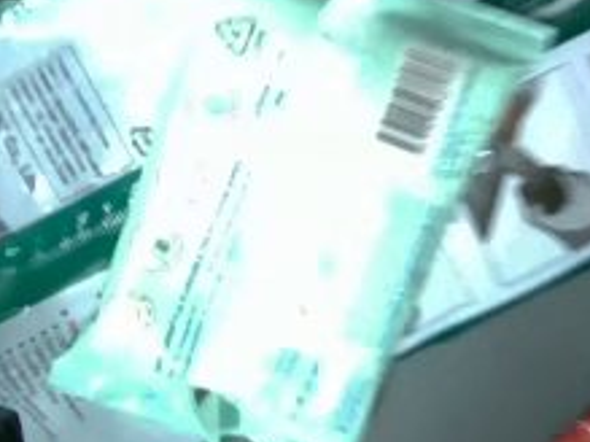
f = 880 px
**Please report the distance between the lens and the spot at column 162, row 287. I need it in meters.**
0.223 meters

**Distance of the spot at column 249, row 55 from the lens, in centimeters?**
20.6 centimeters

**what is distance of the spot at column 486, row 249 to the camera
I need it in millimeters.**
238 millimeters

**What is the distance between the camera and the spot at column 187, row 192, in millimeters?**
216 millimeters

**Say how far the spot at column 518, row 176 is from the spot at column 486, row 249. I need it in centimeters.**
2.2 centimeters

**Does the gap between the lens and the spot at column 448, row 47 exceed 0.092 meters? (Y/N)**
Y

